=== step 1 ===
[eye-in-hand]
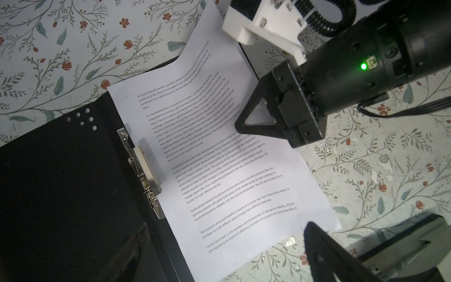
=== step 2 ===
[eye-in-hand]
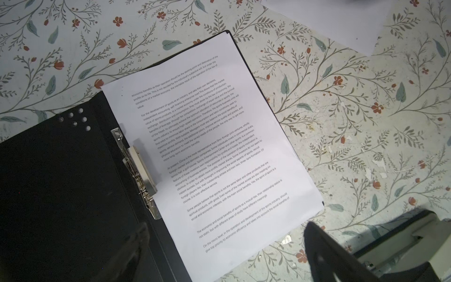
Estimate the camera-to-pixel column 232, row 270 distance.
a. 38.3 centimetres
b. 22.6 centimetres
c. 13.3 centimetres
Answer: b
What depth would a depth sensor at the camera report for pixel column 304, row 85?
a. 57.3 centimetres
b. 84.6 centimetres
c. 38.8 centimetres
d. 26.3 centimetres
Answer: d
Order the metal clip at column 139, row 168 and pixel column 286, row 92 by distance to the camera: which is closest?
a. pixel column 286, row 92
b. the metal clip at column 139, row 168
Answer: b
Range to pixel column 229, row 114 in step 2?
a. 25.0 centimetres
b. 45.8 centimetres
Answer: a
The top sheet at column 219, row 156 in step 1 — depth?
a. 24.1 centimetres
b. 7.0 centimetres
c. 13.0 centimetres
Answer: a
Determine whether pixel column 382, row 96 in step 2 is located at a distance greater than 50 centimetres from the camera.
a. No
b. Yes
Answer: a
